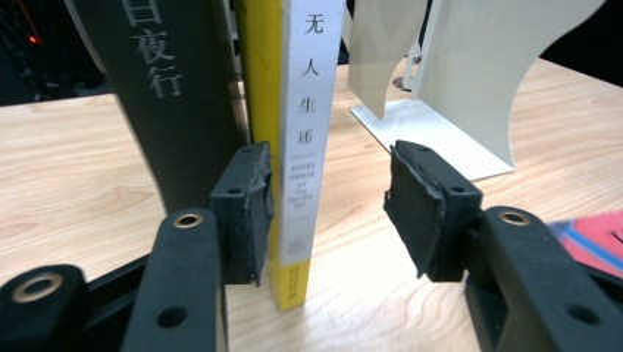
In terms of distance to the camera, between the counter near (66, 169) and the thicker black book near (177, 94) the larger belongs to the counter.
The white metal bookend near (470, 81) sits 11 inches from the camera.
From the viewpoint of this photo, pixel (163, 34) is 4 inches away.
Looking through the camera, the yellow-and-white book near (299, 147) is about 4 inches away.
Checking pixel (313, 154) against pixel (460, 87), the one with less depth is pixel (313, 154).
Of pixel (501, 35) and pixel (419, 323), the one sitting further away is pixel (501, 35).
